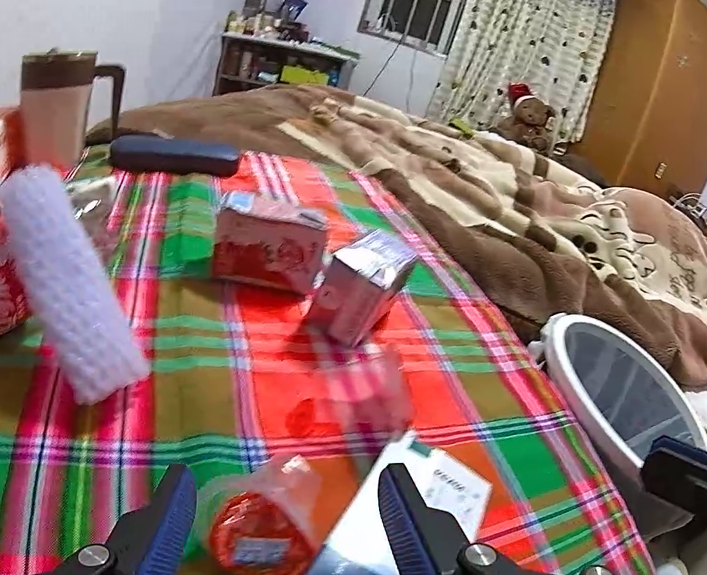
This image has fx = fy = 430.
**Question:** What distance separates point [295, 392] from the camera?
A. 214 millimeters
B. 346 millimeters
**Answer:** A

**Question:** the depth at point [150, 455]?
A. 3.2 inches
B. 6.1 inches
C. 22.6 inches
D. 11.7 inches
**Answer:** B

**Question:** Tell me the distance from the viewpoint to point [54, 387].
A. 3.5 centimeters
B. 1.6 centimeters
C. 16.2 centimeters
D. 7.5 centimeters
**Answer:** C

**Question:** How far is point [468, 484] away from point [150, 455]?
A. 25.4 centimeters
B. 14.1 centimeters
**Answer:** B

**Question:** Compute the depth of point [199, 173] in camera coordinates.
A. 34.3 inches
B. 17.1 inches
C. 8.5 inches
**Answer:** B

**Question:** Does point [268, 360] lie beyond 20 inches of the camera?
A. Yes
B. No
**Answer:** B

